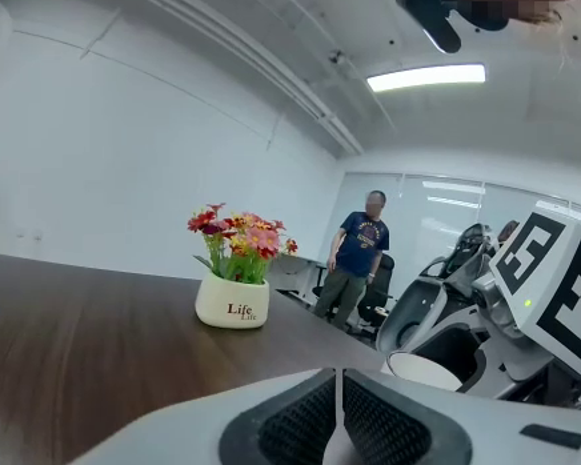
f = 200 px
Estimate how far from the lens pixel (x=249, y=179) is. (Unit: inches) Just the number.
107.0

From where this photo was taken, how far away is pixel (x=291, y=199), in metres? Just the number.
3.132

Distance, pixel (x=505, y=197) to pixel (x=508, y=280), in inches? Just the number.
107.4

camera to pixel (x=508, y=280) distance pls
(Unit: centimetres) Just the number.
7.6

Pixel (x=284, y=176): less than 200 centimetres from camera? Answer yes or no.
no

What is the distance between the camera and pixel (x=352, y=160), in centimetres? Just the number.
336.1

